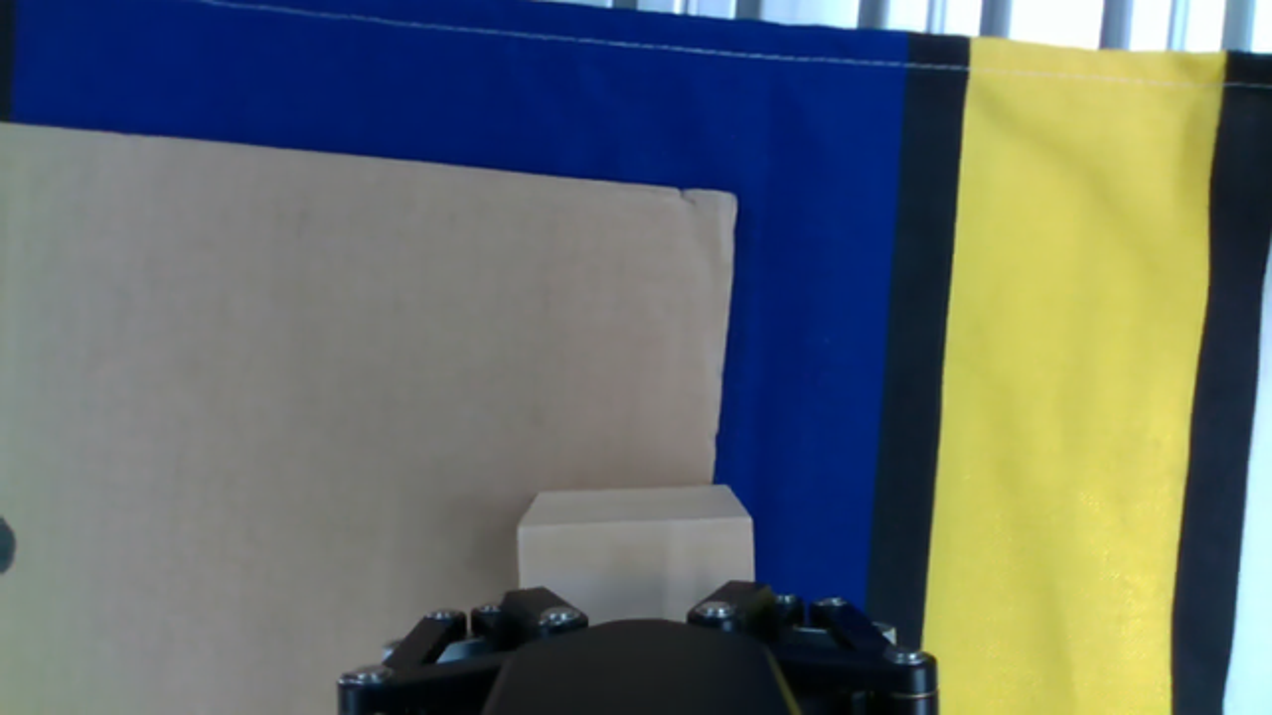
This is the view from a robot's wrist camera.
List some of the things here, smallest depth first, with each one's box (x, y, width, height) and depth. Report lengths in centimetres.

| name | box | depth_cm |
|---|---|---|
| cardboard sheet | [0, 125, 735, 590] | 28.4 |
| striped cloth | [0, 0, 1272, 715] | 29.0 |

